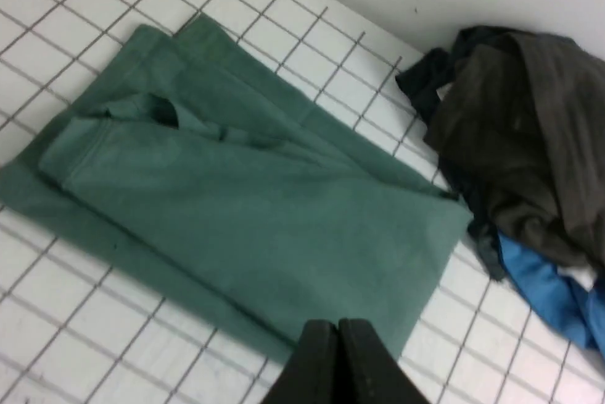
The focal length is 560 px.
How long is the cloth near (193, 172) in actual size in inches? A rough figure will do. Approximately 14 in
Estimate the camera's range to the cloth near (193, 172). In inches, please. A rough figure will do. Approximately 17 in
